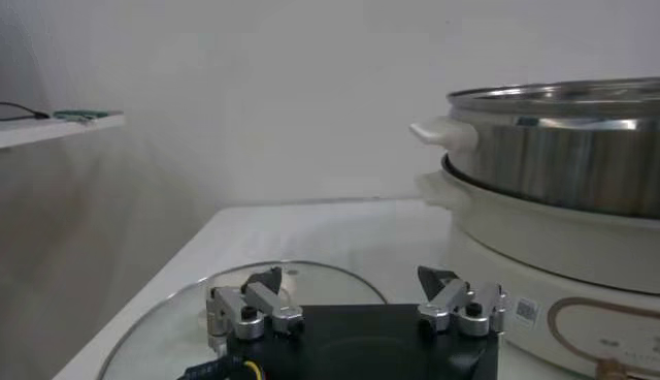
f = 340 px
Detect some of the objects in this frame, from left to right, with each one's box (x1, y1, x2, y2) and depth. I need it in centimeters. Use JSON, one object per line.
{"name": "white wall shelf", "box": [0, 114, 125, 149], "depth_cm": 41.6}
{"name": "glass lid", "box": [98, 261, 387, 380], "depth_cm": 35.3}
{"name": "stainless steel steamer pot", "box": [410, 77, 660, 219], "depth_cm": 21.5}
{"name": "white electric cooker", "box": [418, 169, 660, 379], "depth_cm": 24.7}

